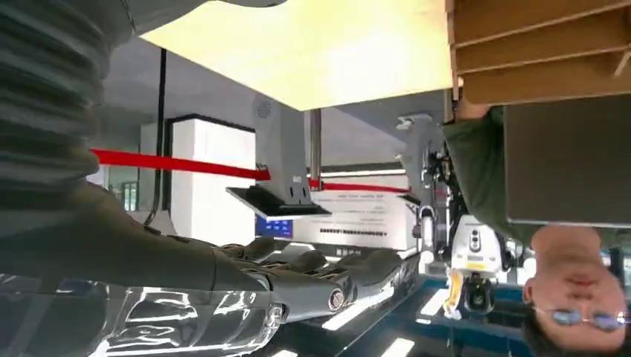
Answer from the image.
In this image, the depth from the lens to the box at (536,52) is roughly 21.7 cm.
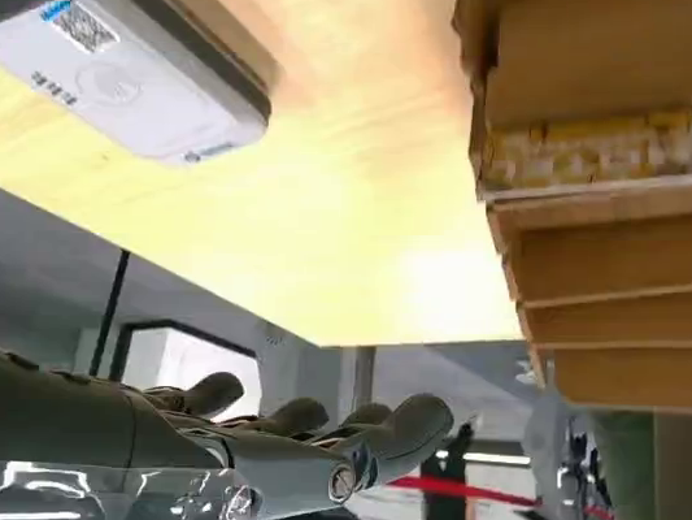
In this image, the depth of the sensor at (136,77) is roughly 25.6 cm.
